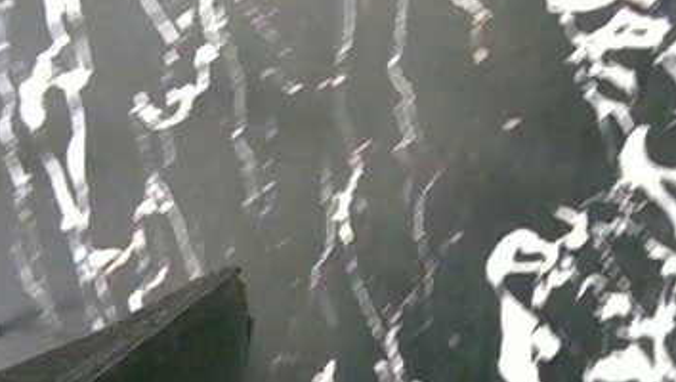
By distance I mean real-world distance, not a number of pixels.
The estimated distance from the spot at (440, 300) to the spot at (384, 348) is 1.3 in.
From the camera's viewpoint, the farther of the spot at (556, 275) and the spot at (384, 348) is the spot at (384, 348).
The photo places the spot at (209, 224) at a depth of 11.6 in.
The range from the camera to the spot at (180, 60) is 10.7 in.
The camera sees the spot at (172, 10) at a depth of 10.4 in.
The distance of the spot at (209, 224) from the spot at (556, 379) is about 5.3 in.
